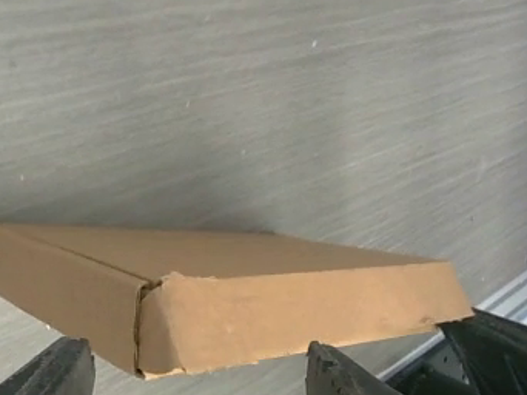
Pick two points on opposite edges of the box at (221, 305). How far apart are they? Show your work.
Physical size ≈ 22.4 cm
Edge pixels: (4, 297), (469, 315)
Size in the image = √((469 - 4)² + (315 - 297)²) = 465 px
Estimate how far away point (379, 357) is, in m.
0.546
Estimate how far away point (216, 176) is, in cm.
37.0
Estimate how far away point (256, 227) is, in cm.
40.2
